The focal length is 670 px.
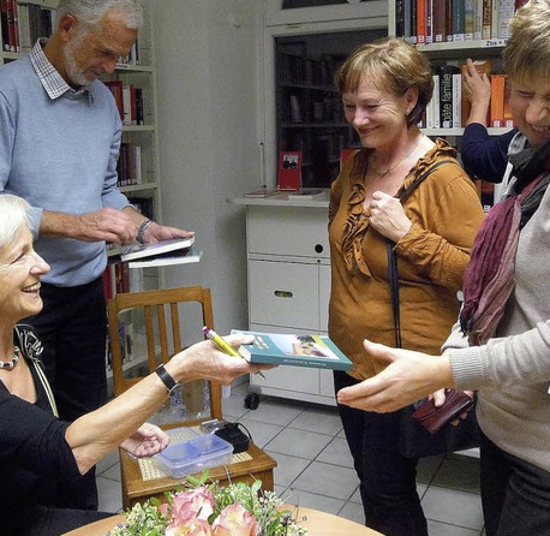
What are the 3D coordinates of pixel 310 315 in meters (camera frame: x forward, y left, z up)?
(3.45, -0.18, -0.24)

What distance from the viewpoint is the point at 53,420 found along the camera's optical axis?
133cm

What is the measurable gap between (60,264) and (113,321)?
328 mm

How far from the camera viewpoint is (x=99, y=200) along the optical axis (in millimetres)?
2218

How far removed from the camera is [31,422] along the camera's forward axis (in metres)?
1.30

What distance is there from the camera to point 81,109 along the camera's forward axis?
7.08 feet

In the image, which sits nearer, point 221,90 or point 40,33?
point 40,33

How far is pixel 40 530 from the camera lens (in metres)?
1.48

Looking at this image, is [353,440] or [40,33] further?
[40,33]

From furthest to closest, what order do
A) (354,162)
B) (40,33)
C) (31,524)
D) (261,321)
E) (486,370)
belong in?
1. (261,321)
2. (40,33)
3. (354,162)
4. (31,524)
5. (486,370)

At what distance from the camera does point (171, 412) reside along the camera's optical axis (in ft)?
8.99

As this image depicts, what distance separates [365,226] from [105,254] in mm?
1017

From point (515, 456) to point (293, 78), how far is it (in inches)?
127

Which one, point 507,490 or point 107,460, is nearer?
point 507,490

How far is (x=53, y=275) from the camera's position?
2.09m

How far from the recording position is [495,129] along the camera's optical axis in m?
2.59

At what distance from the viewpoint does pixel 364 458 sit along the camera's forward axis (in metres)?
1.77

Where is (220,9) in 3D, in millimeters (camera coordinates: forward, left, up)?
(3666, 304, 1439)

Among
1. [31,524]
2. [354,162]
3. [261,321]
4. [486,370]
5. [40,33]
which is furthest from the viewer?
[261,321]

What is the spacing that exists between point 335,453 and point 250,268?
1050 mm

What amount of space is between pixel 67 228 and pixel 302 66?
2.43 m

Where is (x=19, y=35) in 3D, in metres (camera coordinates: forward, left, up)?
(2.96, 1.14, 1.04)

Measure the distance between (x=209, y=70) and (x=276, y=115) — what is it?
0.60 meters
